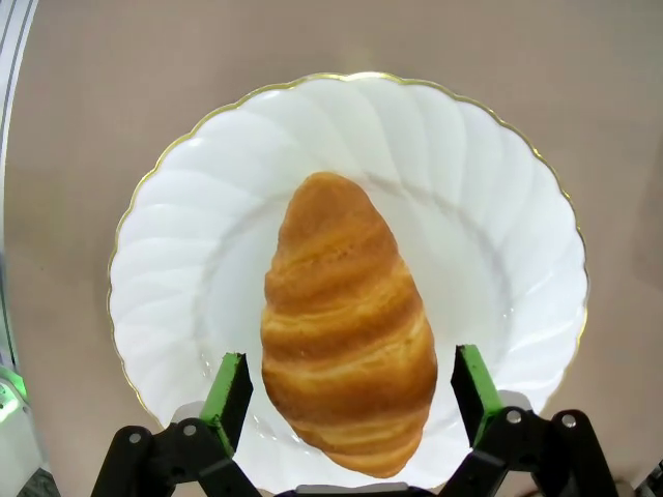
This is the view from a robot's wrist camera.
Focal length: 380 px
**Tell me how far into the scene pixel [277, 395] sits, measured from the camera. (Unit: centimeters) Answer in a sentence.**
Measured from the camera, pixel [277, 395] is 13.1 centimeters away.

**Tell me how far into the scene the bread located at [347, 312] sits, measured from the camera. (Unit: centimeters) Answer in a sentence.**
Measured from the camera, the bread located at [347, 312] is 11.9 centimeters away.

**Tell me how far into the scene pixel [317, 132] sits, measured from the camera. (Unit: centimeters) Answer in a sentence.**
Measured from the camera, pixel [317, 132] is 12.7 centimeters away.

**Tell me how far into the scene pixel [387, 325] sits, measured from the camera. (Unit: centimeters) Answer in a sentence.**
Measured from the camera, pixel [387, 325] is 12.0 centimeters away.

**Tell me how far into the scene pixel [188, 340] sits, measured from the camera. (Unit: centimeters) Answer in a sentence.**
Measured from the camera, pixel [188, 340] is 16.1 centimeters away.

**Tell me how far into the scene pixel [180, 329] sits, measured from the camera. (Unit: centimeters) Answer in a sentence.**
Measured from the camera, pixel [180, 329] is 15.8 centimeters away.

